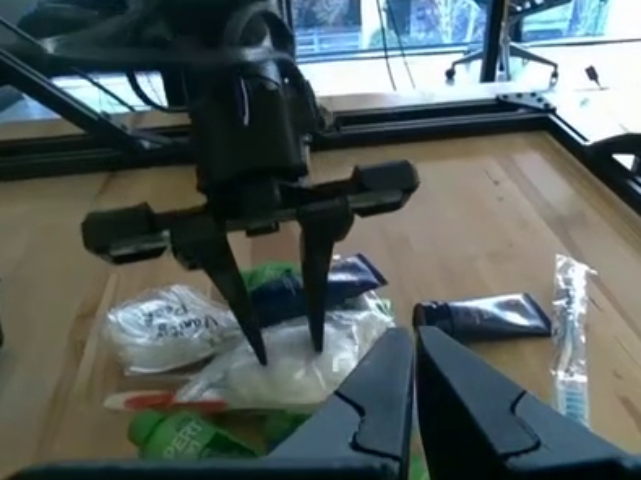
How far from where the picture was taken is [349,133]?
64.0cm

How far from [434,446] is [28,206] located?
587 millimetres

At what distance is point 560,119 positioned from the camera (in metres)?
0.635

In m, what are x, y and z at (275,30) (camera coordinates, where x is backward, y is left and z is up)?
(-0.284, 0.023, 0.111)

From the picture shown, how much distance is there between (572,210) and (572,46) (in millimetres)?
3527

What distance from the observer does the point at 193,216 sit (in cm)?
28.6

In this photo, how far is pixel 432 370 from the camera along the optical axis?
84 millimetres

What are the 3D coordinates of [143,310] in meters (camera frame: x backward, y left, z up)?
(-0.379, 0.122, -0.050)

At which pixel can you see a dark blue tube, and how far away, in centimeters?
(481,313), 36.6 centimeters

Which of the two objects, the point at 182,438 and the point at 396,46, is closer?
the point at 182,438

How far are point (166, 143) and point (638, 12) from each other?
3.783 m

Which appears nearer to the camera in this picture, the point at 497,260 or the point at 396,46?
the point at 497,260

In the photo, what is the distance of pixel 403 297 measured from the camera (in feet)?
1.355

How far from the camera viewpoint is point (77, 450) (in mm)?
323

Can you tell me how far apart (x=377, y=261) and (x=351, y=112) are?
0.303 metres

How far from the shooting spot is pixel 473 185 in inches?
21.69

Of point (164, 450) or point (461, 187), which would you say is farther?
point (461, 187)

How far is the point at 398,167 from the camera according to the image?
295mm
